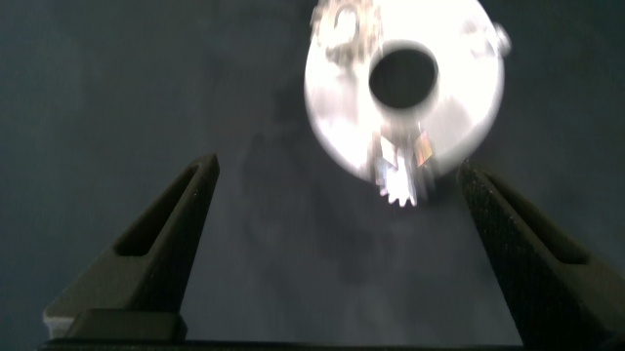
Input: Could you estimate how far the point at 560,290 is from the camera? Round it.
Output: 0.07 metres
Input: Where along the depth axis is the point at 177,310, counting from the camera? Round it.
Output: 0.09 metres
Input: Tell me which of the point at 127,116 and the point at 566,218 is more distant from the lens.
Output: the point at 566,218
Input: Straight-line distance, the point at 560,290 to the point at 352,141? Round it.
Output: 0.16 metres
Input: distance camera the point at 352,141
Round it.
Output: 0.23 metres
